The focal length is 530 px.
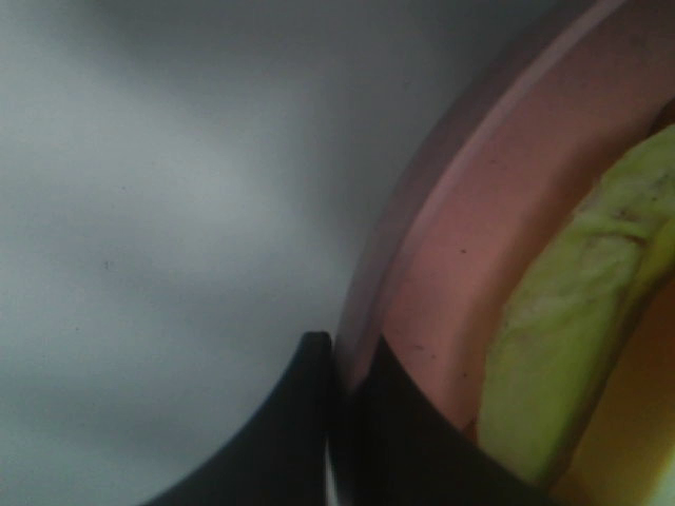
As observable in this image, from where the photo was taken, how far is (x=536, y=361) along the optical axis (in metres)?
0.13

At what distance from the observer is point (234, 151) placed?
21.2 centimetres

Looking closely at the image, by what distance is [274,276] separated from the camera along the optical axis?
231 mm

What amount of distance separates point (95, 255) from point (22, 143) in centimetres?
4.7

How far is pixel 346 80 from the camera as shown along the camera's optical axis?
22.0cm

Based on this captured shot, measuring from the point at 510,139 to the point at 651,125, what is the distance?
37mm

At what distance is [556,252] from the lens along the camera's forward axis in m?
0.13

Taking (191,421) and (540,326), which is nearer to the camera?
(540,326)

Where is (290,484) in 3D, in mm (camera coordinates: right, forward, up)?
(-6, 63, -30)

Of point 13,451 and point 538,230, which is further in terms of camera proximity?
point 13,451

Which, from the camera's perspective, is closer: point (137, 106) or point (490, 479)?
point (490, 479)

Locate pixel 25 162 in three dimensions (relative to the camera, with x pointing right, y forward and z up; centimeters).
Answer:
(-11.1, 18.9, 2.5)

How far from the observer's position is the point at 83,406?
217 mm

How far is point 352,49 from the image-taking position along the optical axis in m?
0.22

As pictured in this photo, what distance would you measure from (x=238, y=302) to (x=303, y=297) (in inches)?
1.14

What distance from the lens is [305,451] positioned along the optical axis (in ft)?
0.24

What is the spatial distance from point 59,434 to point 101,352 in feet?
0.13
